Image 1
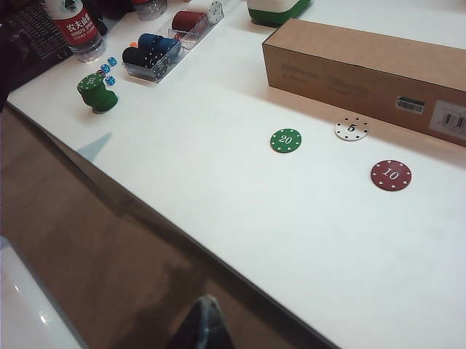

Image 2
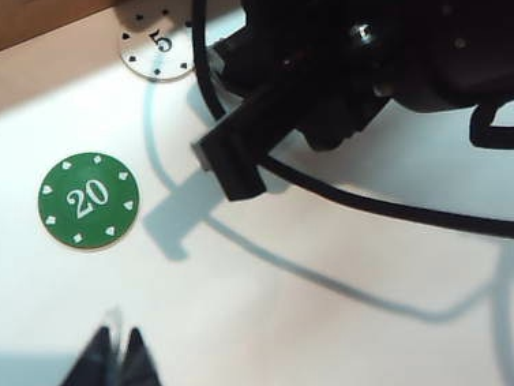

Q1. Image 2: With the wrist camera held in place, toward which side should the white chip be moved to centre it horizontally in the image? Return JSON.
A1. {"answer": "right"}

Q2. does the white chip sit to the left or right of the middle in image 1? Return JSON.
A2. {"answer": "right"}

